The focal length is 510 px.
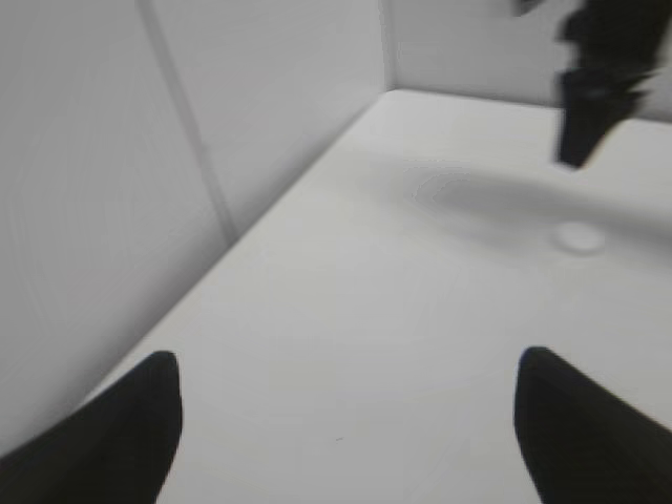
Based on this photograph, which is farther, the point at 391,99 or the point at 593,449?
the point at 391,99

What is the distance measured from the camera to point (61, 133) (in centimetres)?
38.3

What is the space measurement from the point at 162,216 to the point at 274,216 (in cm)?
12.0

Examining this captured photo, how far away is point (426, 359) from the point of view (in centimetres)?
38.8

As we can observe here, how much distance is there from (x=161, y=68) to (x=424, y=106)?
1.254 feet

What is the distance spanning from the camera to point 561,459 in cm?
8.8

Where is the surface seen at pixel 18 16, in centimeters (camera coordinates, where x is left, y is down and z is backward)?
(20.9, -14.4, -34.2)

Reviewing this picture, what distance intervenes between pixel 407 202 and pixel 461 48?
0.302m

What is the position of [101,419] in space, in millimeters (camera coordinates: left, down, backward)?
(36, 29, -81)

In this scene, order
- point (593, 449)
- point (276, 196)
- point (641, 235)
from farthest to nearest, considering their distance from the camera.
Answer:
point (276, 196), point (641, 235), point (593, 449)

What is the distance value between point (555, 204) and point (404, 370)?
25.2cm

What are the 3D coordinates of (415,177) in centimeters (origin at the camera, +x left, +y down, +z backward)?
(-8.9, -6.4, -57.9)

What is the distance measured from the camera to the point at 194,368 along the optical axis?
40.7cm

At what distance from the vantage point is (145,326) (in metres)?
0.483

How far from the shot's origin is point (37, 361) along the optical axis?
1.311 feet

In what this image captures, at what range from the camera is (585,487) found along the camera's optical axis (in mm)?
80

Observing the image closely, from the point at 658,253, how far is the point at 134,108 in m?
0.463

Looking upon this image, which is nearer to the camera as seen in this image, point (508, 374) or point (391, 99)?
point (508, 374)

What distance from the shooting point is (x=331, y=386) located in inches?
14.95

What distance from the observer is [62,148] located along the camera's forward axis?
386 mm

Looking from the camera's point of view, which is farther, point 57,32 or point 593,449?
point 57,32

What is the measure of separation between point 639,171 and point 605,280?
0.586 ft

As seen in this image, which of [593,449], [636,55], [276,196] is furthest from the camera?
[276,196]
